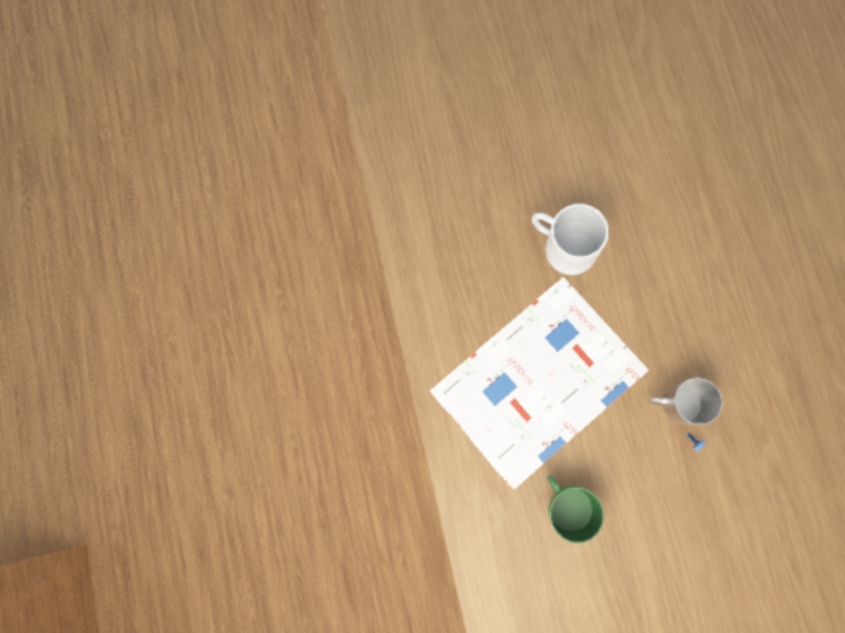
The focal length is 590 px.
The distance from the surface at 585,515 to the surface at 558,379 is 22.1 cm.
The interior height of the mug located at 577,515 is 7.0 cm.
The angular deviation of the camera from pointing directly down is 13 deg.
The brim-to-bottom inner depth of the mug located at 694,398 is 8.0 cm.
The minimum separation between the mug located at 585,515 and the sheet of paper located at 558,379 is 2.9 cm.
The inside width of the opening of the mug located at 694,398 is 6.8 cm.
